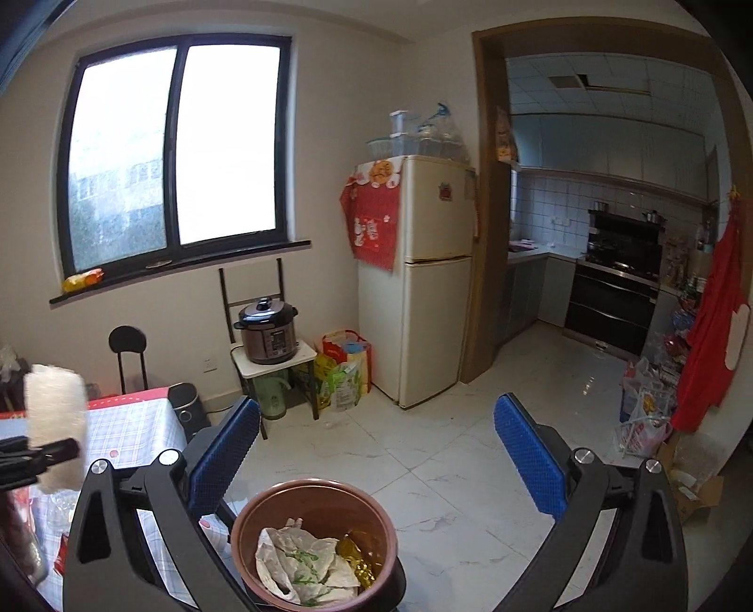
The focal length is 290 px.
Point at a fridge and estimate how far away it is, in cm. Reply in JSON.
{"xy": [428, 282], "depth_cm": 138.2}
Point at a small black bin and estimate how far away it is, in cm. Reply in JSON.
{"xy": [188, 409], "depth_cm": 117.1}
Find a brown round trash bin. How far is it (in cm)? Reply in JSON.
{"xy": [312, 541], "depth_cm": 41.7}
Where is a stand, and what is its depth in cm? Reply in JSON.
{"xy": [304, 358], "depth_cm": 135.3}
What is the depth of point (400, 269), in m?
1.349
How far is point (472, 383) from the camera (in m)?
1.842
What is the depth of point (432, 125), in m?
1.200
